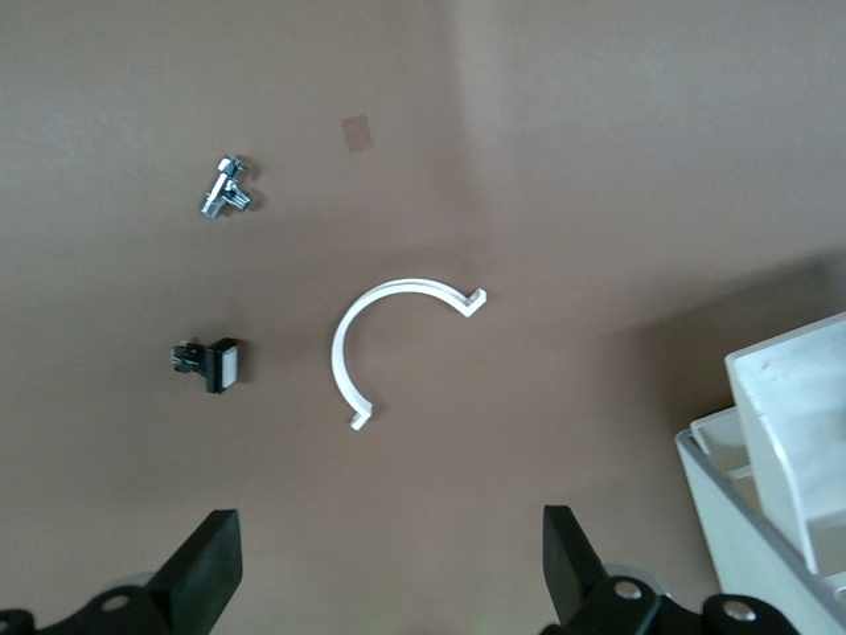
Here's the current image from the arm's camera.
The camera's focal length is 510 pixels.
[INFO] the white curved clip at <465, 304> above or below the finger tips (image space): Above
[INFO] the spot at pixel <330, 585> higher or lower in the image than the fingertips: Lower
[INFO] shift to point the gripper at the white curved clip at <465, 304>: Right 0.048 m, up 0.050 m
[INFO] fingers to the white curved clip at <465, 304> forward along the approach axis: 0.346 m
